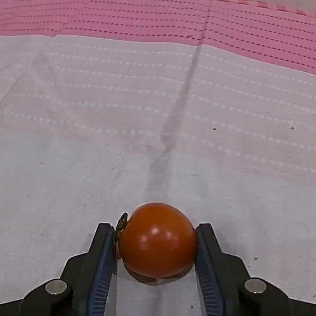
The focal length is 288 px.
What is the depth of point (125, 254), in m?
0.106
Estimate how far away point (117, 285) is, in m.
0.113
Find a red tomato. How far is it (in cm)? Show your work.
Pixel: (157, 238)
Edges: (118, 244), (196, 239)
Apparent size = √((196 − 118)² + (244 − 239)²) = 78 px
Actual size ≈ 3.0 cm
Distance = focal length × actual size ÷ apparent size = 288 × 3.0 ÷ 78 = 11.1 cm
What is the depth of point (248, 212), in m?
0.135
